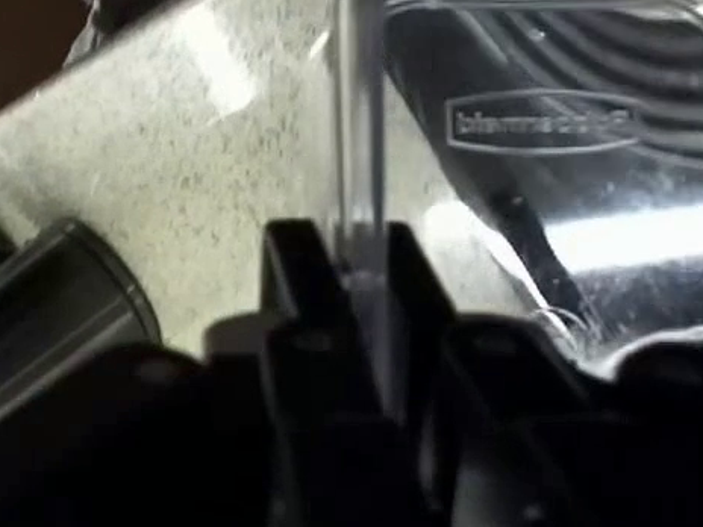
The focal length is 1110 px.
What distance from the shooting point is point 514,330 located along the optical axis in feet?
0.458

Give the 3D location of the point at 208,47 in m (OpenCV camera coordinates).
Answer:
(-0.085, -0.128, 0.651)

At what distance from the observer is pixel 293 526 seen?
0.094 metres

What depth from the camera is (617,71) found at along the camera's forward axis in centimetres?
23.0

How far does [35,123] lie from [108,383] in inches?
32.92

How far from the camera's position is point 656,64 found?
22.8 cm

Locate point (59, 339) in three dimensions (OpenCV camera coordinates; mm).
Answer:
(-259, 69, 969)

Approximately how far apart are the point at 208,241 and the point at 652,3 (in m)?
0.621

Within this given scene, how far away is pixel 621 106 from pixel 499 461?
13.1 cm

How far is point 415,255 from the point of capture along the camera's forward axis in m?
0.165

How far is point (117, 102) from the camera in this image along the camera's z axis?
0.776m

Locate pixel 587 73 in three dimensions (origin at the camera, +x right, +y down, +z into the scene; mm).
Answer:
(45, -38, 230)

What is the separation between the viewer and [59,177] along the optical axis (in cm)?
94.1

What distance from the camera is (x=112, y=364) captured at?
0.121 metres

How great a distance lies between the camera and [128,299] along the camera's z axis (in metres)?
0.989
